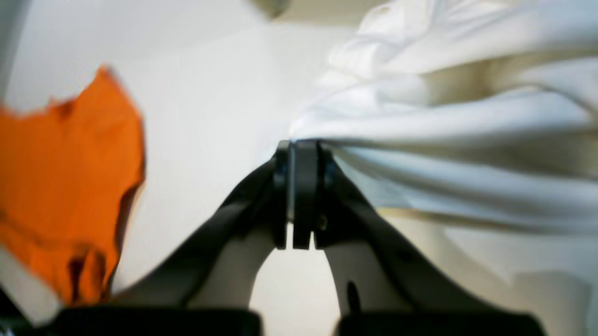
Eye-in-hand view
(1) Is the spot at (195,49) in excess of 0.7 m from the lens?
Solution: nope
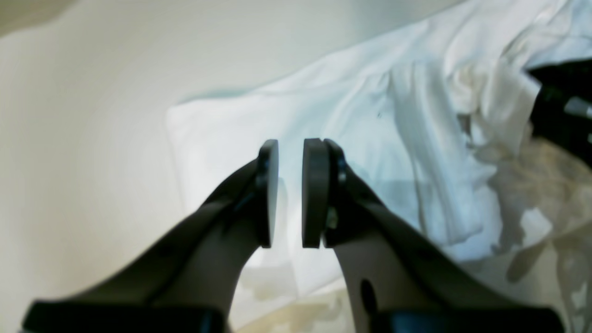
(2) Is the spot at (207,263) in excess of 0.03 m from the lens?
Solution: yep
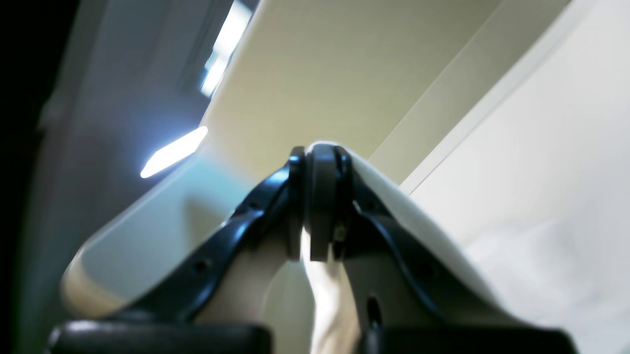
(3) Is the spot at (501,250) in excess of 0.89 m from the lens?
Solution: nope
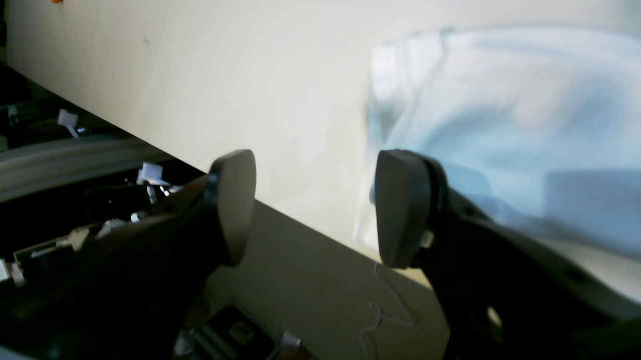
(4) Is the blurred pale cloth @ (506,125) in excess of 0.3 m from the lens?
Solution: nope
